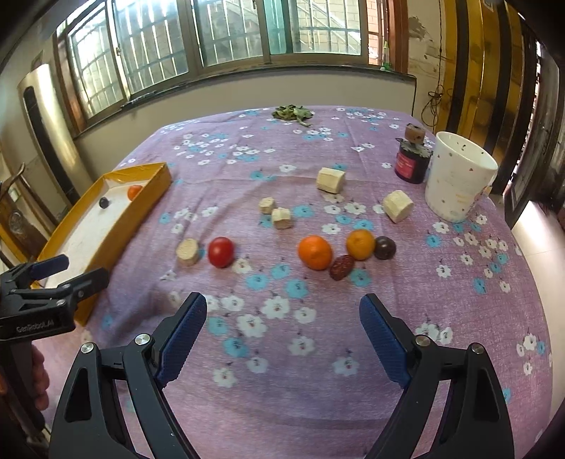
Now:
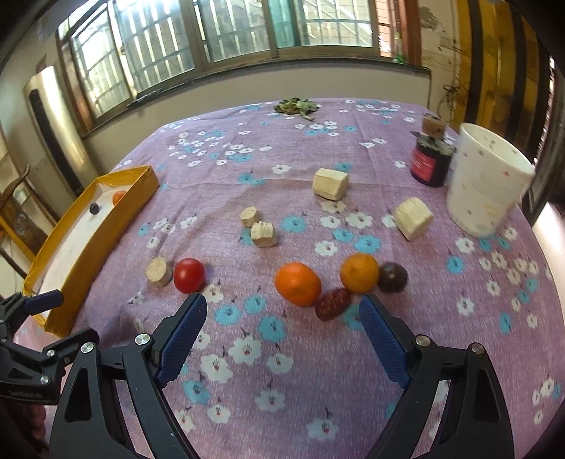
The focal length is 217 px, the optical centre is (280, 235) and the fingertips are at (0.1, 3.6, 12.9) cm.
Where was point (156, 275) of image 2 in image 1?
[187, 254]
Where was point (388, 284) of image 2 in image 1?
[382, 252]
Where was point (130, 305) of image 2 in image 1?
[163, 282]
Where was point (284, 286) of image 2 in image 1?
[305, 253]
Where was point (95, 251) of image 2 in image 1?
[116, 239]
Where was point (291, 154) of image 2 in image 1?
[293, 156]
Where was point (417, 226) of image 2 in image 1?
[401, 210]
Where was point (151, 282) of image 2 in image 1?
[182, 261]
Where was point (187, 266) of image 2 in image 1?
[219, 243]
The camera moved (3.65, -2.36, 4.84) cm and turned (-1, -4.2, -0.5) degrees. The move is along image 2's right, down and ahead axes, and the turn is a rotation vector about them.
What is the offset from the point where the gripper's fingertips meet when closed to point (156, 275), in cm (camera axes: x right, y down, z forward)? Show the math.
In image 1: (187, 254)
Lens distortion: too large to triangulate
Depth by eye ~ 19.1 cm
Right of the camera ~ -12.5 cm
Down from the camera ~ 4.0 cm
From the fingertips = (right, down, depth) - fingertips = (-12.5, 4.0, 19.1) - (0.1, 3.6, 12.9) = (-12.6, 0.4, 6.2) cm
Is that point where the fingertips would close? no
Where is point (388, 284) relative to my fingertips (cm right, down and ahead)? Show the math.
In image 1: (382, 252)
Lens distortion: too large to triangulate
Depth by eye ~ 15.1 cm
Right of the camera ~ 8.4 cm
Down from the camera ~ 3.8 cm
From the fingertips = (right, down, depth) - fingertips = (8.4, 3.8, 15.1) - (0.1, 3.6, 12.9) = (8.3, 0.2, 2.2) cm
Is that point where the fingertips would close? no
